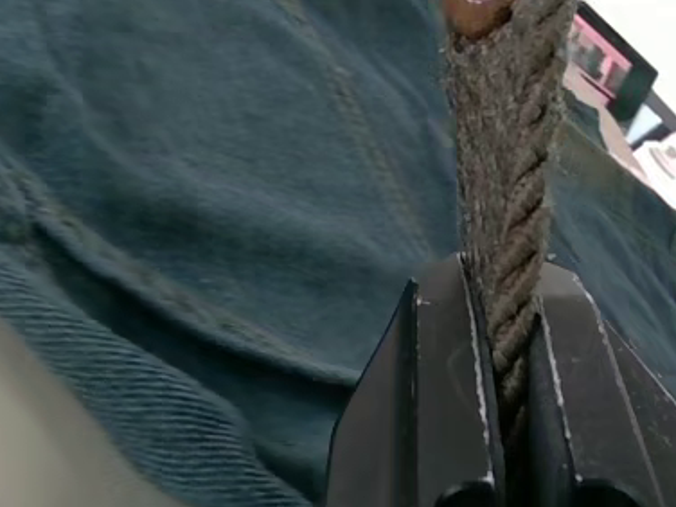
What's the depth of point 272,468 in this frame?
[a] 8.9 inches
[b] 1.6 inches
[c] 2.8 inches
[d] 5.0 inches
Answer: [d]
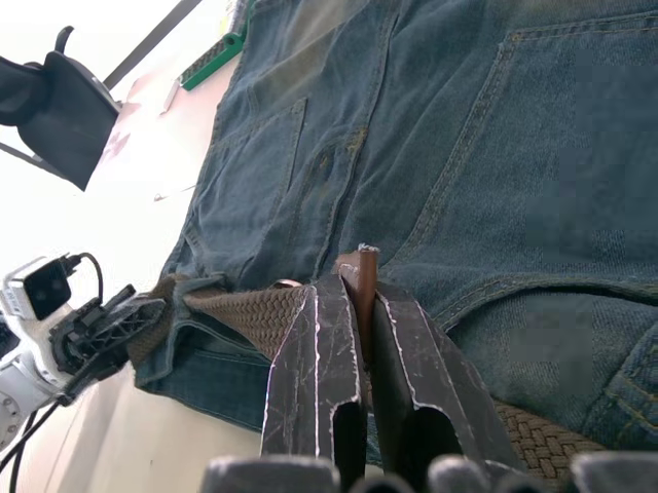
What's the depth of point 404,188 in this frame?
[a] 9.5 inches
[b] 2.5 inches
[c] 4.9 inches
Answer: [a]
